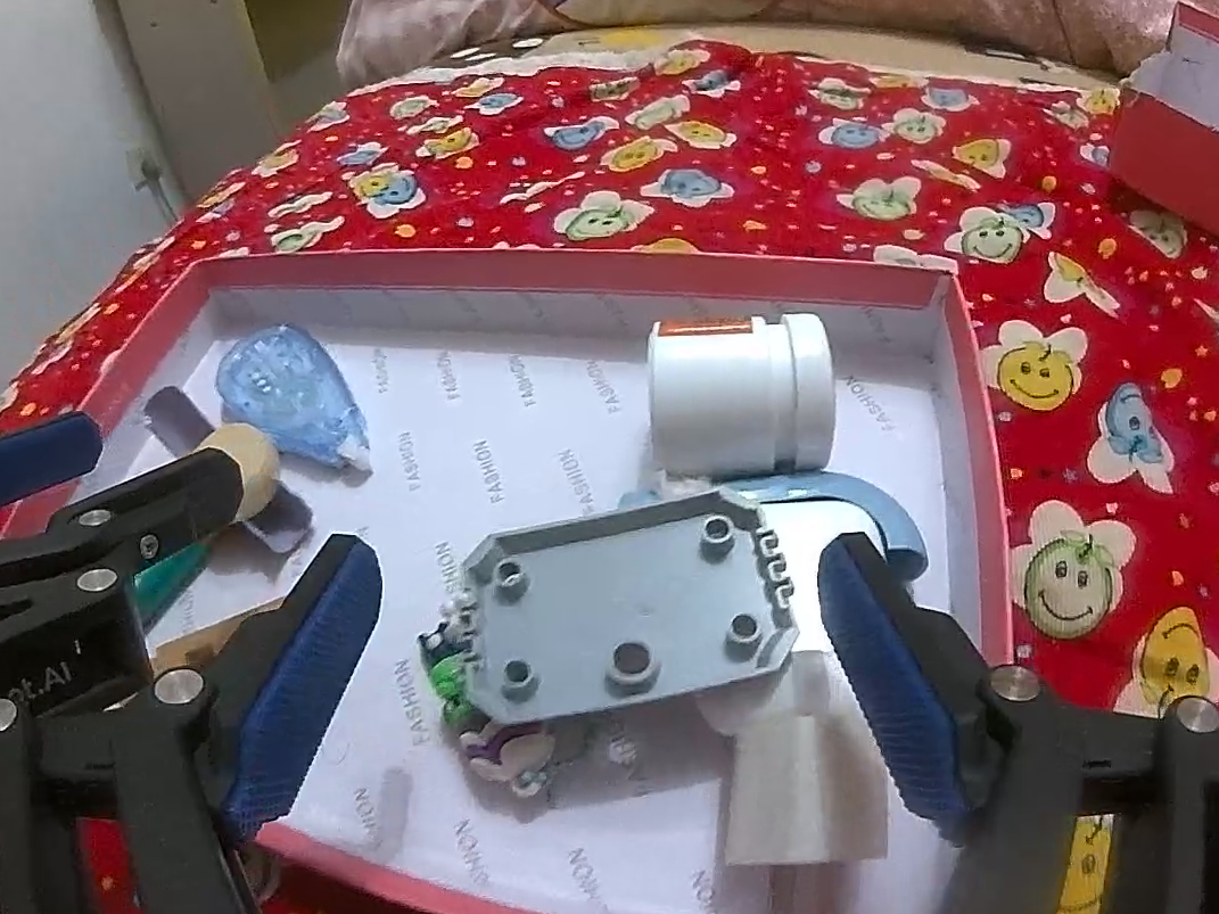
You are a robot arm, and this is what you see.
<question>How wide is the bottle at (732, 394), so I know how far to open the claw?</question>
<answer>4.3 centimeters</answer>
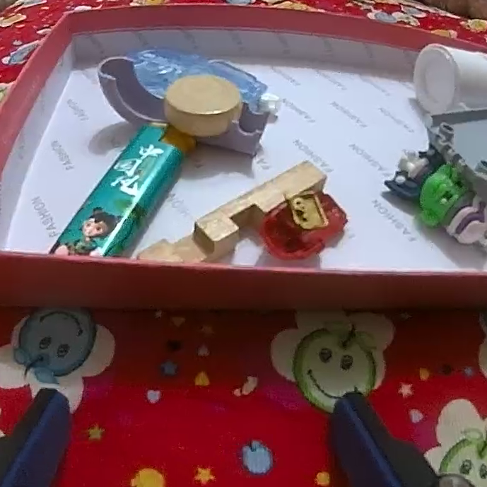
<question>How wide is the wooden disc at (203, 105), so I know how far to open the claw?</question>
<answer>3.0 centimeters</answer>
